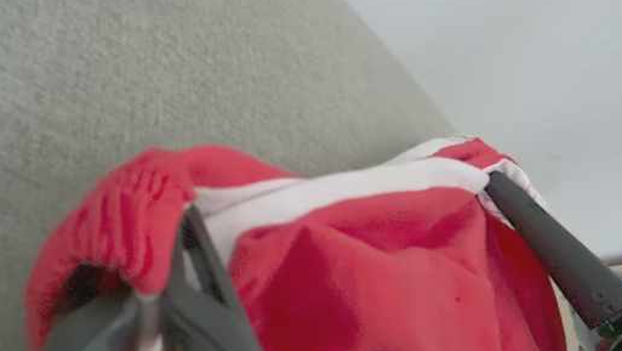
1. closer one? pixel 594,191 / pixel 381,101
pixel 381,101
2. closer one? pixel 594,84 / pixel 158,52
pixel 158,52
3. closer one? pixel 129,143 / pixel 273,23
pixel 129,143
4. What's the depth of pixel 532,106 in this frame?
about 95.6 cm
